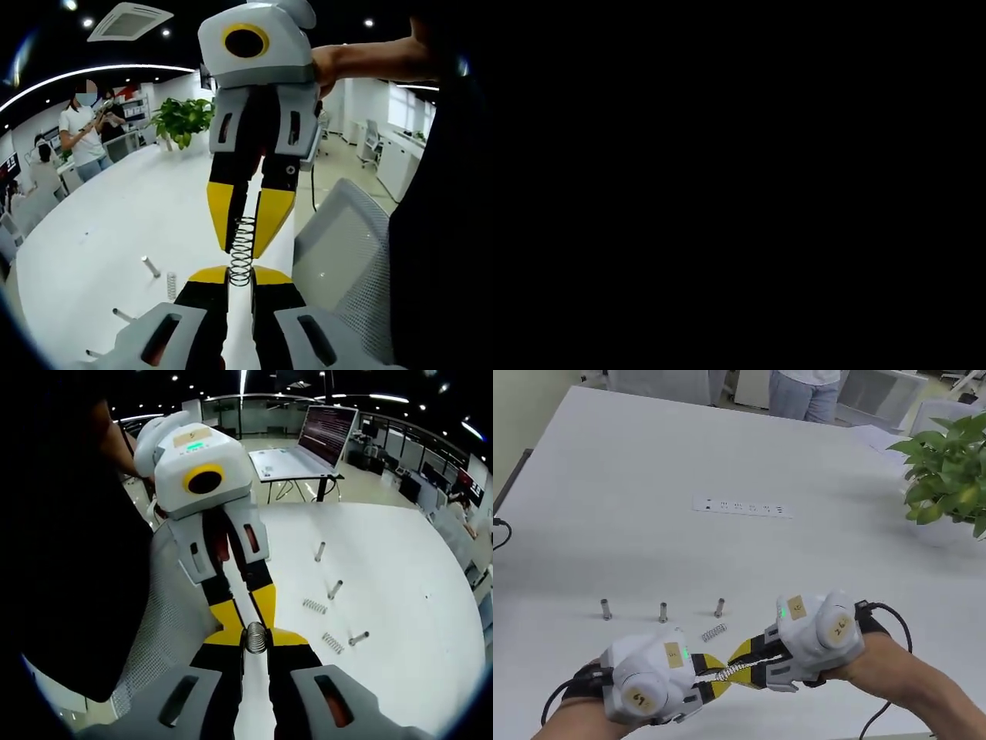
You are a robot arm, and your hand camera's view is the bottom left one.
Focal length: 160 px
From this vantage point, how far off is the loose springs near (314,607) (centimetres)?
30.8cm or so.
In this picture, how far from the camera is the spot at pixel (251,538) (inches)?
5.5in from the camera.
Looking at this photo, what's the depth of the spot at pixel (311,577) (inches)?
Roughly 14.0in.
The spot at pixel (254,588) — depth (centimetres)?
The camera is 13.4cm from the spot at pixel (254,588).
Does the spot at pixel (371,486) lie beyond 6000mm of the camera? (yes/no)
No
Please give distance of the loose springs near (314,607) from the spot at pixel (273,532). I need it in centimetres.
I get 24.6cm.
